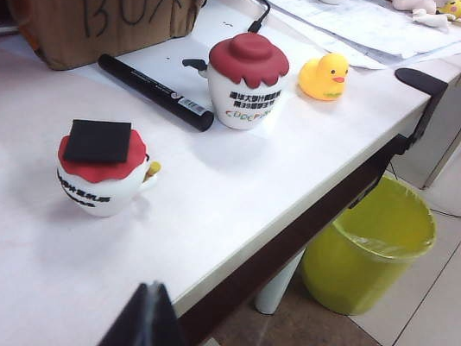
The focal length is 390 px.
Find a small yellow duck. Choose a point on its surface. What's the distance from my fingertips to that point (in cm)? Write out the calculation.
Where the fingertips would meet: at (153, 296), depth ≈ 9.5 cm
Small yellow duck: at (323, 77), depth ≈ 37.2 cm
Forward = object depth − fingertip depth = 37.2 − 9.5 = 27.7 cm
Right of the fingertips ≈ 13.3 cm
Down from the fingertips ≈ -9.7 cm
Distance = √(forward² + right² + down²) = √(27.7² + 13.3² + (-9.7)²) = 32.2 cm
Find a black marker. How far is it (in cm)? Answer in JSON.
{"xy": [154, 91], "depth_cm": 34.9}
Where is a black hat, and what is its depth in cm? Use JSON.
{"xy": [98, 141], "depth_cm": 22.6}
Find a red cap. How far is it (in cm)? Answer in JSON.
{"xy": [247, 81], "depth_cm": 28.9}
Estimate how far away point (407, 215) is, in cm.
100.5
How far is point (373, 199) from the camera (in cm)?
105.8
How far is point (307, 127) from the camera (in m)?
0.349
